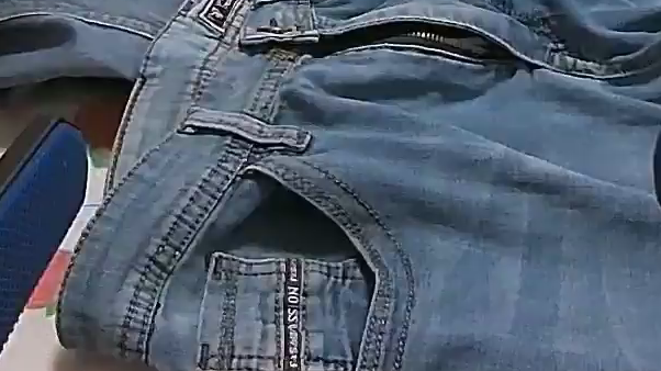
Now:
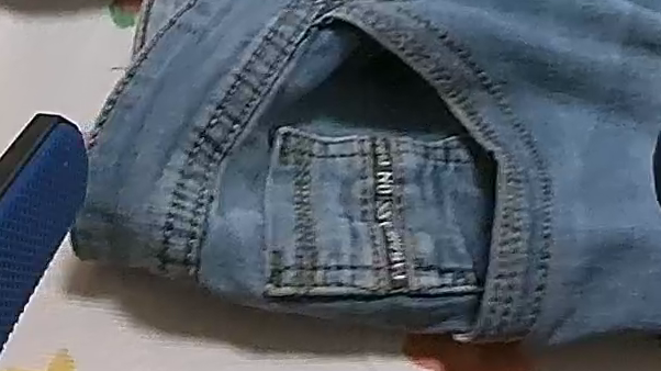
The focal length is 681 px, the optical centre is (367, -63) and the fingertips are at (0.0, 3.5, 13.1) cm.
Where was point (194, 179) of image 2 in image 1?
[146, 291]
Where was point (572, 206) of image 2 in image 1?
[429, 317]
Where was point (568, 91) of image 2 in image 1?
[444, 223]
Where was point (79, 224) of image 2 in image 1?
[62, 323]
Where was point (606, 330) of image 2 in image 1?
out of view
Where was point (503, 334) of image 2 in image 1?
out of view
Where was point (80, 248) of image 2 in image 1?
[64, 339]
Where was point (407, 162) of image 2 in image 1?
[313, 279]
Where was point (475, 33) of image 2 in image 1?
[367, 179]
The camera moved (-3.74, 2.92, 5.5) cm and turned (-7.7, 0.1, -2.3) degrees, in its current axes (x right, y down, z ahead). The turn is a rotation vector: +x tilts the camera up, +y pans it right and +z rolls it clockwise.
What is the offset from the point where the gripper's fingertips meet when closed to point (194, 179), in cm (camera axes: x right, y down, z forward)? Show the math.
Match in image 1: (146, 291)
Lens distortion: too large to triangulate
Depth by eye ~ 16.4 cm
Right of the camera ~ -4.5 cm
Down from the camera ~ 6.2 cm
From the fingertips = (right, down, depth) - fingertips = (-4.5, 6.2, 16.4) - (0.0, 3.5, 13.1) = (-4.5, 2.7, 3.3) cm
Would closing now pinch that exact spot? no
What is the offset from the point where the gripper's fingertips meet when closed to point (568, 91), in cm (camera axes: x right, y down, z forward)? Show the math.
Match in image 1: (444, 223)
Lens distortion: significant, but it mostly cancels in the depth
Without the rotation = (444, 223) rotated by (7.7, -0.1, 2.3) degrees = (430, 123)
Disparity in x = 430 - 568 = -138 px
Pixels from centre = 430 - 367 = 63 px
Depth = (focal length * move right - pixels from centre * move ahead) / disparity = (681 * (-3.74) - 63 * 5.5) / (-138) = (-2546.94 - 346.5) / (-138) = -2893.44 / (-138) = 21.0 cm
Right of the camera ~ 6.5 cm
Down from the camera ~ 5.0 cm
From the fingertips = (right, down, depth) - fingertips = (6.5, 5.0, 21.0) - (0.0, 3.5, 13.1) = (6.5, 1.5, 7.9) cm
Would closing now pinch that exact spot? no
